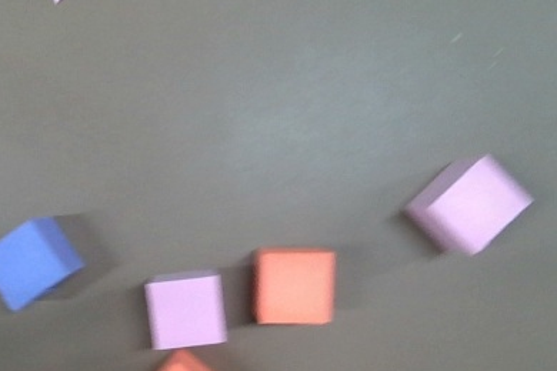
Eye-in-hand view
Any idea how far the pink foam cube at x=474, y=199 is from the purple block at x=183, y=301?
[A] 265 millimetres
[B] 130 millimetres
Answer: A
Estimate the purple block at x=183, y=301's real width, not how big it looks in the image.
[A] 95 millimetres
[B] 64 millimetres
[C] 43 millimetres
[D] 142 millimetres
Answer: B
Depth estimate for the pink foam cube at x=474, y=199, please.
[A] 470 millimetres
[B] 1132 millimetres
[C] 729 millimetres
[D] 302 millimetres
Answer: A
